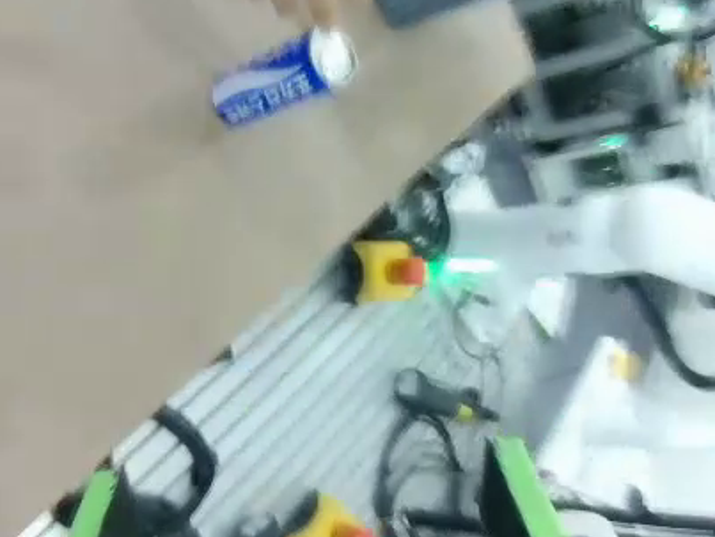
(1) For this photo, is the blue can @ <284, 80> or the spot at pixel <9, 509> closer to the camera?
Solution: In this photo, of the blue can @ <284, 80> and the spot at pixel <9, 509>, the one closer to the camera is the spot at pixel <9, 509>.
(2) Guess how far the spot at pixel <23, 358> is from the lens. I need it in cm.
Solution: From where the picture was taken, the spot at pixel <23, 358> is about 41.0 cm away.
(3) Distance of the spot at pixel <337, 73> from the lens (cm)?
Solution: The distance from the camera to the spot at pixel <337, 73> comes out to 49.2 cm.
